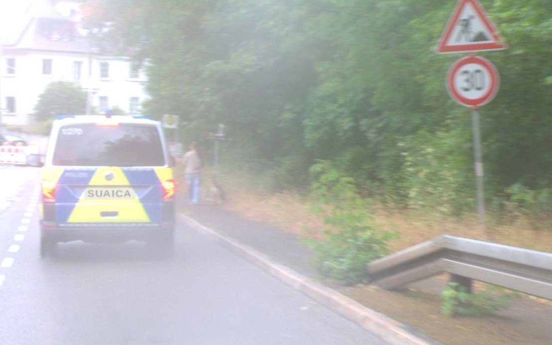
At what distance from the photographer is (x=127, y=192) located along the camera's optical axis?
2248cm

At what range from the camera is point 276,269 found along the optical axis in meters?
21.4

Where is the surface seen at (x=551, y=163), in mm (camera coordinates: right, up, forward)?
(3682, 127, 22597)

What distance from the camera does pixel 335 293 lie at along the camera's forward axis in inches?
660

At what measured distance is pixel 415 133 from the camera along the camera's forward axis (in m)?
29.0

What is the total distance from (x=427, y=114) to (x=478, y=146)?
6.79 metres

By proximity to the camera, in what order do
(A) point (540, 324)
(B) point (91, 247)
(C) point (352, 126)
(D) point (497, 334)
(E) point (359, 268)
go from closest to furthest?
1. (D) point (497, 334)
2. (A) point (540, 324)
3. (E) point (359, 268)
4. (B) point (91, 247)
5. (C) point (352, 126)

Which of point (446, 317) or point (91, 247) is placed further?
point (91, 247)

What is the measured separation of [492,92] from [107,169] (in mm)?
5419

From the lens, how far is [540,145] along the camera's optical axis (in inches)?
852

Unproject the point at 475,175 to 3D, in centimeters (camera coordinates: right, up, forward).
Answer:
(278, -4, 2367)

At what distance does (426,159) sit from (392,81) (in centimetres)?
148

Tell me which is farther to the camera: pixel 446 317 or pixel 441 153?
pixel 441 153

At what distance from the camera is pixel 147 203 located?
22335 millimetres

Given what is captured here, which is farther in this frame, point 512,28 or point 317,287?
point 512,28

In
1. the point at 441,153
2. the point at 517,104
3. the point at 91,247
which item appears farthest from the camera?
the point at 441,153

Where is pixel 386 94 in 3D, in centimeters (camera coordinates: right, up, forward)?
(212, 149, 3266)

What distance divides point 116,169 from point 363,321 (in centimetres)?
831

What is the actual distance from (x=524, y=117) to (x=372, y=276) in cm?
423

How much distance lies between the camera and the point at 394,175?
3056cm

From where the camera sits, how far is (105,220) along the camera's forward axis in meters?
22.5

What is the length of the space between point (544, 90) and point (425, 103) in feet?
21.3

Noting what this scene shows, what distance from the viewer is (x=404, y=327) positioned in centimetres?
1336
